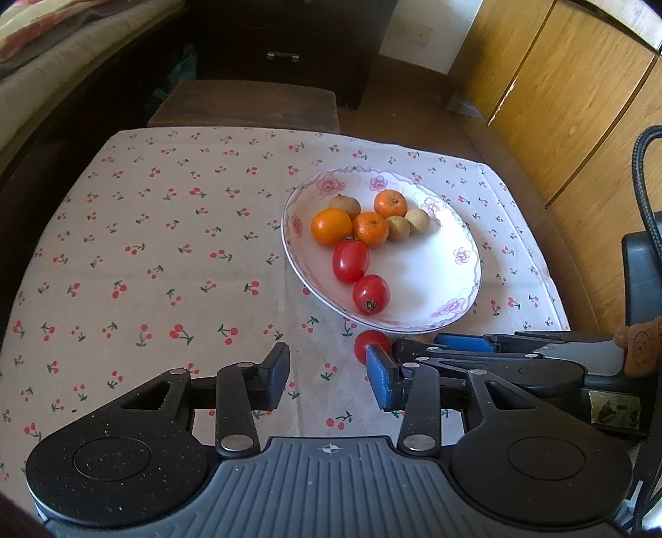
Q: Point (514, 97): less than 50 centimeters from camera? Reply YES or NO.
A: NO
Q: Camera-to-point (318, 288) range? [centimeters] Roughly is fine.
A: about 23 centimeters
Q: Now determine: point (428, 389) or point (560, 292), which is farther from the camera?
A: point (560, 292)
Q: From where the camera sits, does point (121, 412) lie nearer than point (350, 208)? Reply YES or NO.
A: YES
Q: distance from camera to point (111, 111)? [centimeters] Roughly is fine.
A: about 36 centimeters
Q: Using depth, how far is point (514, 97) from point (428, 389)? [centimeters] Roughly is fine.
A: about 111 centimeters
